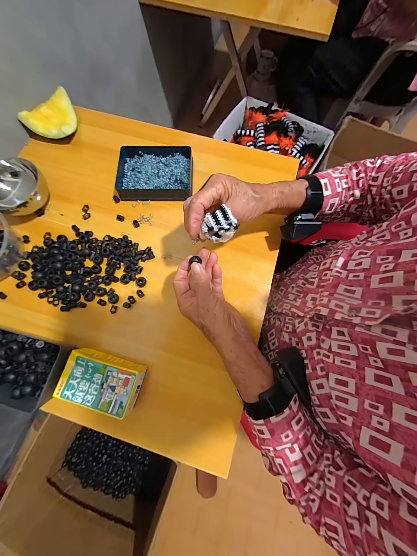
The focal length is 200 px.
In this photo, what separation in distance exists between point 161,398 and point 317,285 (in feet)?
0.975

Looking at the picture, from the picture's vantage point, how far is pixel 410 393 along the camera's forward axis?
16.3 centimetres

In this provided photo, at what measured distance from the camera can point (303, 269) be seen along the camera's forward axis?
373mm

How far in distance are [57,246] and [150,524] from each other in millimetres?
821

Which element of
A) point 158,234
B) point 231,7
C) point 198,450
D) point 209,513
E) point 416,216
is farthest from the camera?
point 209,513

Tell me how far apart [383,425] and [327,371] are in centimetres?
5.9

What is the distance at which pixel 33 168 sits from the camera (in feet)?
1.217

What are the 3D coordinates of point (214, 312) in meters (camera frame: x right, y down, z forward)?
(0.008, 0.043, 0.248)

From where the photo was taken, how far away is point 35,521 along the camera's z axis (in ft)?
1.649

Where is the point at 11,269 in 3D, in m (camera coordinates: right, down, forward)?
(-0.358, -0.016, 0.357)

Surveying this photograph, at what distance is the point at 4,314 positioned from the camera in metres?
0.343

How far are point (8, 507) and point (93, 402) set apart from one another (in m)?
0.600

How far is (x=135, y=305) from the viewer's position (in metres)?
0.347

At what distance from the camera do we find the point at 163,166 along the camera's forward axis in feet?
1.357

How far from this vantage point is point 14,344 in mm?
278

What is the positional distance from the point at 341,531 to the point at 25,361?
0.424 m

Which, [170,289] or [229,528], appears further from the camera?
[229,528]

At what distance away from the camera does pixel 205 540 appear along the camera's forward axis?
671 mm

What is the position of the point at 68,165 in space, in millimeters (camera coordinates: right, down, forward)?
(-306, -245, 429)

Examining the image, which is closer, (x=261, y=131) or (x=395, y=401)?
(x=395, y=401)

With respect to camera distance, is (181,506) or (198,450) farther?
(181,506)

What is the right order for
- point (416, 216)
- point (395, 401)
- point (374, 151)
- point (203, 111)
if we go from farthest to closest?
point (203, 111) → point (374, 151) → point (416, 216) → point (395, 401)

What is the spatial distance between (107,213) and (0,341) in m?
0.268
